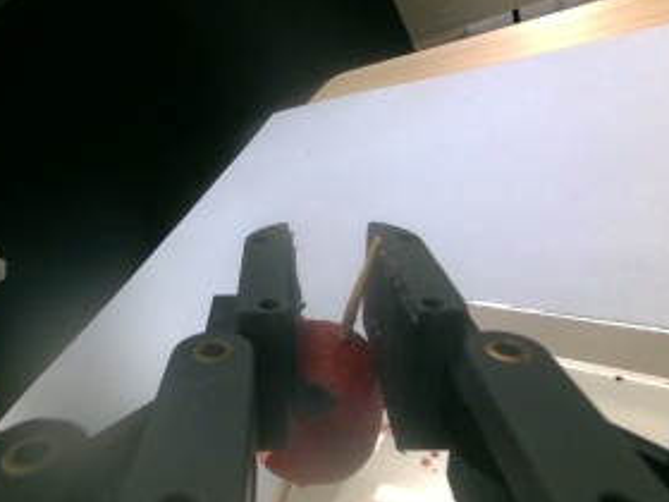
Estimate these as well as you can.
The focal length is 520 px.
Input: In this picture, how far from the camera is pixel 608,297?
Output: 216mm
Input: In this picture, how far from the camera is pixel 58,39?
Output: 931mm
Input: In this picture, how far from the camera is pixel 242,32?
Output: 1159mm
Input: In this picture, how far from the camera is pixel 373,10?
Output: 1355mm
